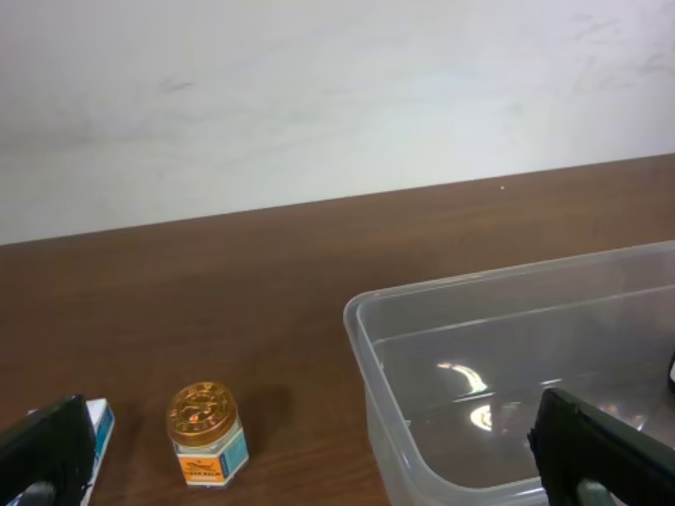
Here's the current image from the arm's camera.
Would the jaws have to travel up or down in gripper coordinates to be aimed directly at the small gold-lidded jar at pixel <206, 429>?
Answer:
down
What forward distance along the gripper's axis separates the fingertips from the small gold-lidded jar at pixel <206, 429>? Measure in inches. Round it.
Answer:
4
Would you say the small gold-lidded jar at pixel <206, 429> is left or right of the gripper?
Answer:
left
